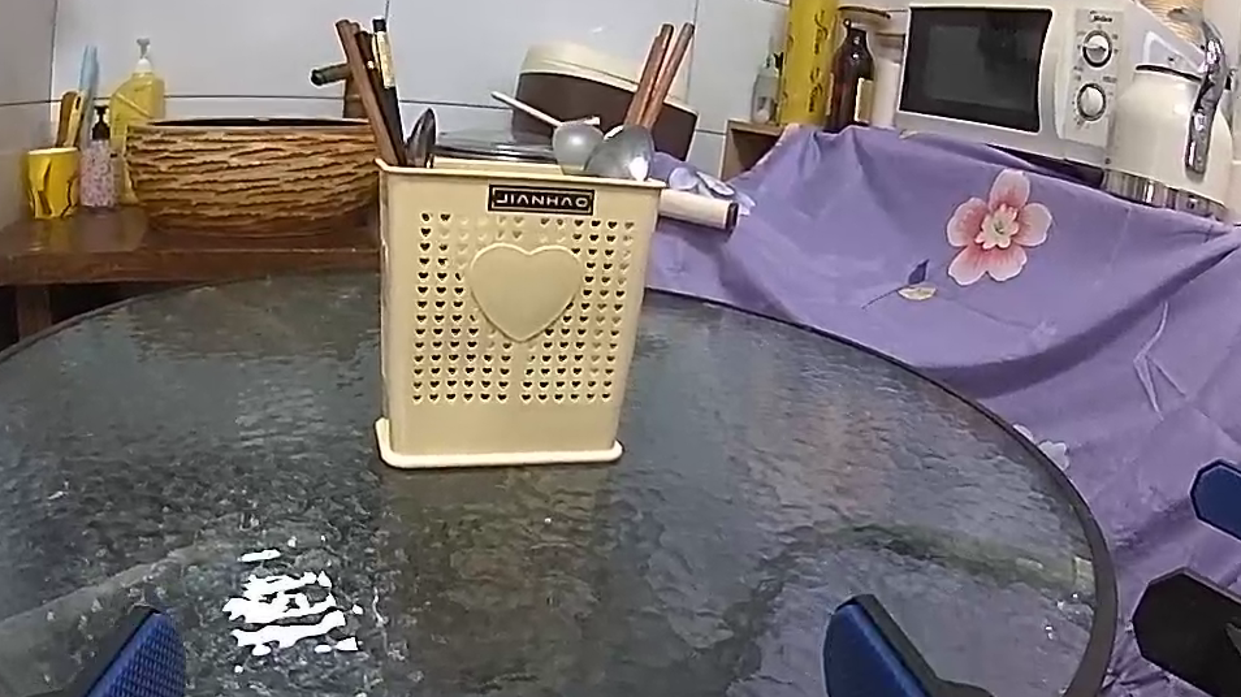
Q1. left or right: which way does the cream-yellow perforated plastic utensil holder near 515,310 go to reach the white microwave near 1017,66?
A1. right

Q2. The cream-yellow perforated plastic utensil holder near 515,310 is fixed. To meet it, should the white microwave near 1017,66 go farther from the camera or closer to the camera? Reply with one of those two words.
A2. closer

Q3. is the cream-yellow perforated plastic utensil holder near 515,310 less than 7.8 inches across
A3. yes

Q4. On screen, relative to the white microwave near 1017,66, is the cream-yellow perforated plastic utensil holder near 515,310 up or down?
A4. down

